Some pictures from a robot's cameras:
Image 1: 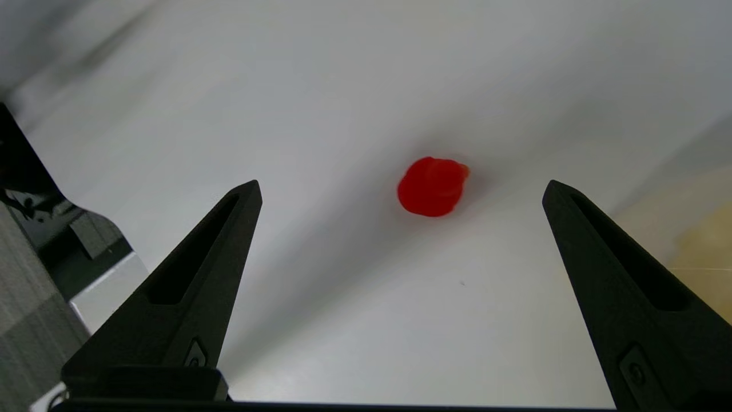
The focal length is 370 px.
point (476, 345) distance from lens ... 0.288 m
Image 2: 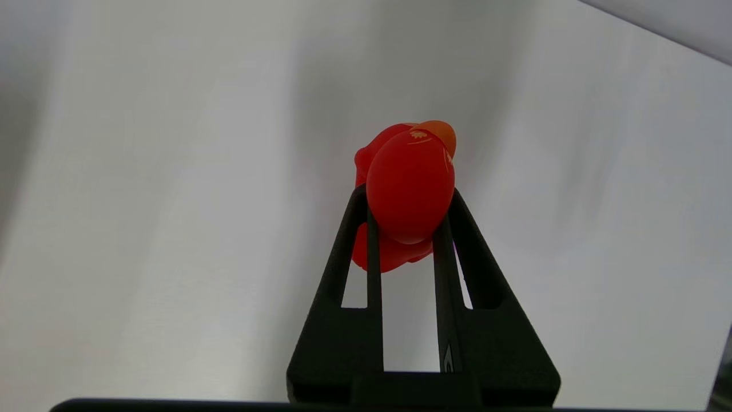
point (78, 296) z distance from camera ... 0.185 m
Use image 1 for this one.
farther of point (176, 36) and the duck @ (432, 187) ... Point (176, 36)
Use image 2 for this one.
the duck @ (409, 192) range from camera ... 0.107 m
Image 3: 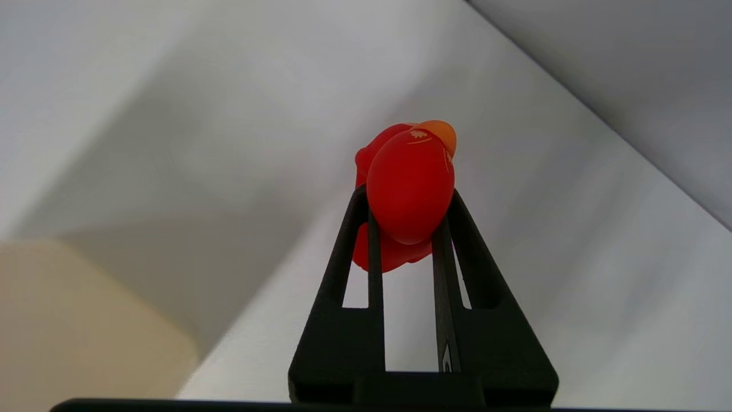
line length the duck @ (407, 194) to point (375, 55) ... 0.134 m
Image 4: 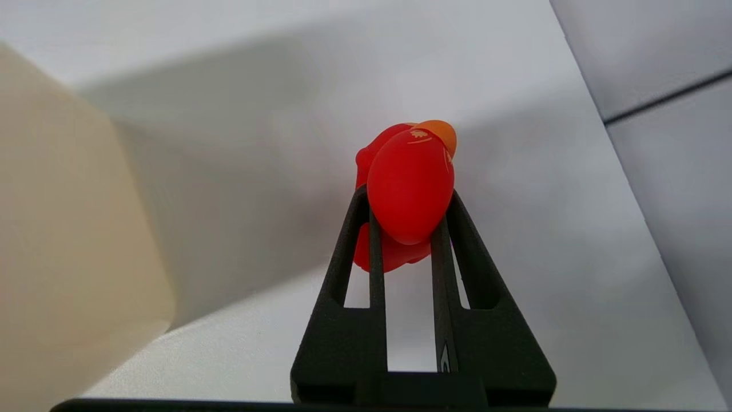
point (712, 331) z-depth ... 0.204 m
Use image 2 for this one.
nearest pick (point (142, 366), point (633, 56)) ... Point (142, 366)
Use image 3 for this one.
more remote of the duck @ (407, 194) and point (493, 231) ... Point (493, 231)
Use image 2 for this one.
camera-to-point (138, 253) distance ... 0.191 m
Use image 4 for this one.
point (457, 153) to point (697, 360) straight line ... 0.182 m
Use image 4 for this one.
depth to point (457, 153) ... 0.197 m
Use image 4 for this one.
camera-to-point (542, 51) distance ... 0.221 m
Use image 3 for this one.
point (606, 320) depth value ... 0.223 m
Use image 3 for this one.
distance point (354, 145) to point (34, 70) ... 0.162 m
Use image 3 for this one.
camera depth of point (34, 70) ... 0.181 m
